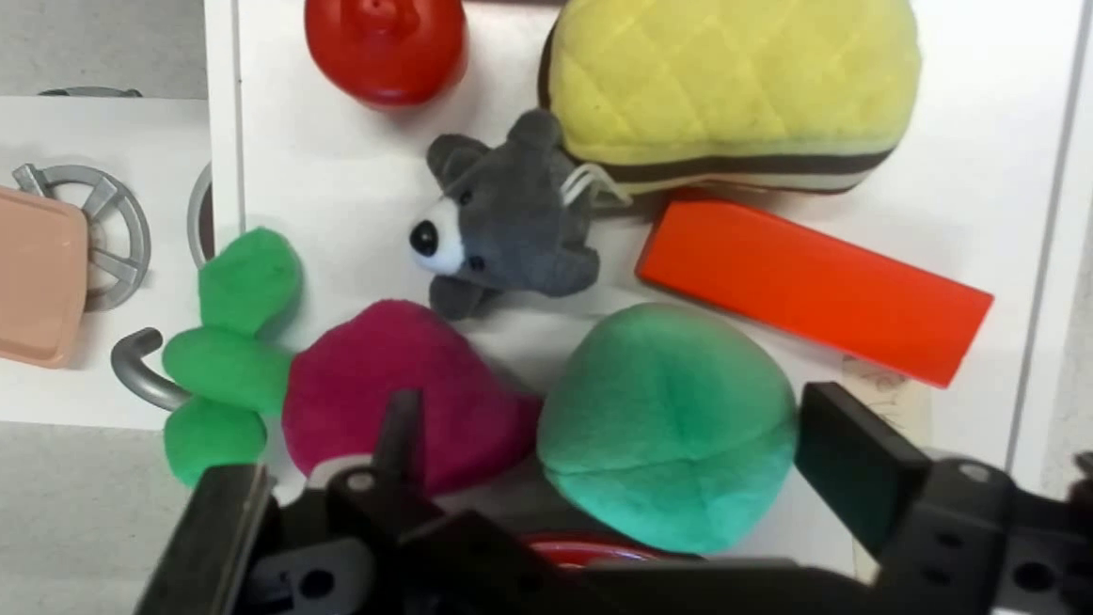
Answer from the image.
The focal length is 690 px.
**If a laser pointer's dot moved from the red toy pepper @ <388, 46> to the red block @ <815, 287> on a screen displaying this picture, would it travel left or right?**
Right.

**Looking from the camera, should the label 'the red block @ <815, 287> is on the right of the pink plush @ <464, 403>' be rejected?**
No.

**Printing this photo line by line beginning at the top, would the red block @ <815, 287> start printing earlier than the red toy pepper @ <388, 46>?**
No.

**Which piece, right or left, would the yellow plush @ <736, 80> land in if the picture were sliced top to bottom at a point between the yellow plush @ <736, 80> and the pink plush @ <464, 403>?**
Right.

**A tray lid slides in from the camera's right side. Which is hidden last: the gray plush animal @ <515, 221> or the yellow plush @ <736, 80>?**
The gray plush animal.

